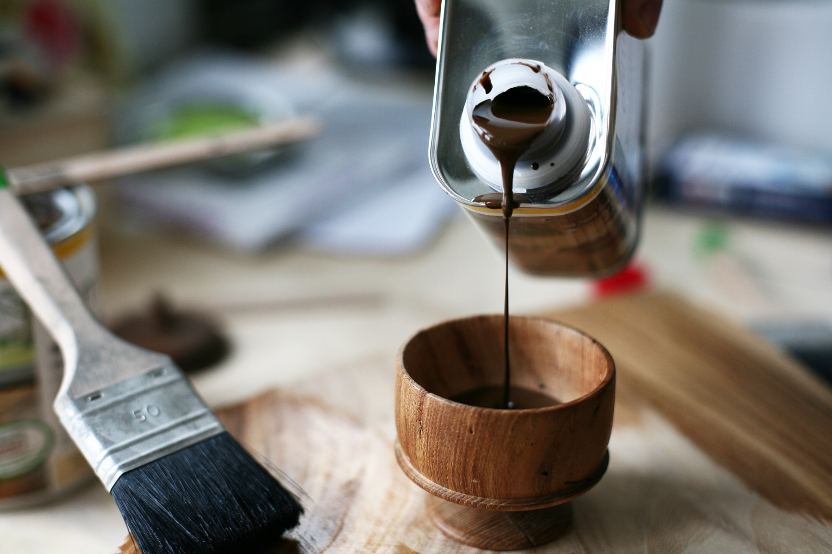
the can spout opening width estimate: 4.5 cm
physical length of the metal ferrule: 4.9 cm
the brown liquid stream at 508,146 overall length: 11.0 cm
measured depth of the brown liquid stream at 508,146: 39.7 cm
the metal ferrule z-depth: 42.1 cm
